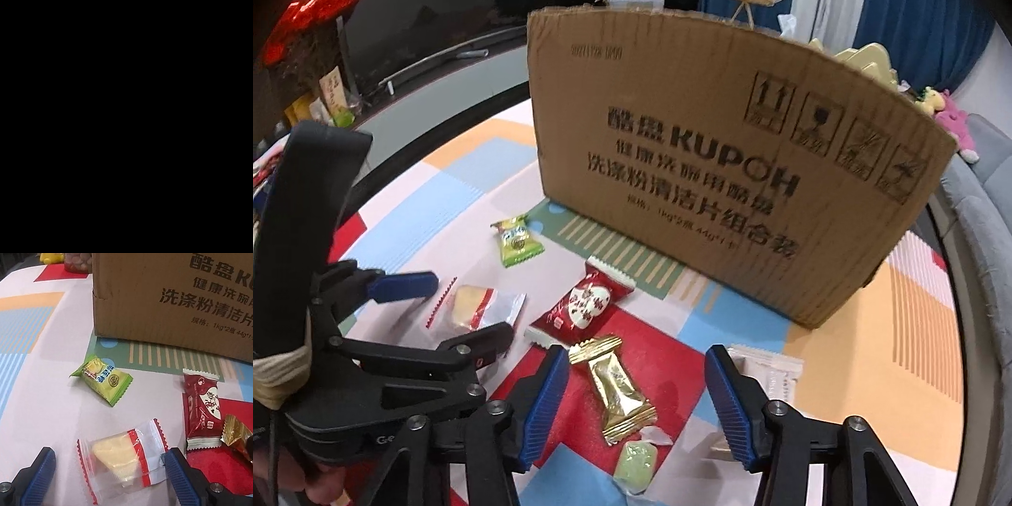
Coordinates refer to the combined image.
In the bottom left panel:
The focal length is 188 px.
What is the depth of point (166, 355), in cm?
16.7
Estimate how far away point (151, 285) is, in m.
0.115
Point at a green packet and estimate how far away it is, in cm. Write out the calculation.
Pixel: (105, 377)
Opposite edges: (88, 361), (124, 393)
Apparent size = sqrt((124 - 88)^2 + (393 - 361)^2) = 48 px
Physical size: about 3.7 cm
Distance = focal length * physical size / apparent size = 188 * 3.7 / 48 = 14.5 cm
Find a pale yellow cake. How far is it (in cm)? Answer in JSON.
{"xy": [123, 459], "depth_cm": 10.8}
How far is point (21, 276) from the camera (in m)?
0.278
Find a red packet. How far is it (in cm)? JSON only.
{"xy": [202, 412], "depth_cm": 11.8}
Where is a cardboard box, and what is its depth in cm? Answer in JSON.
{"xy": [200, 276], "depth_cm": 10.0}
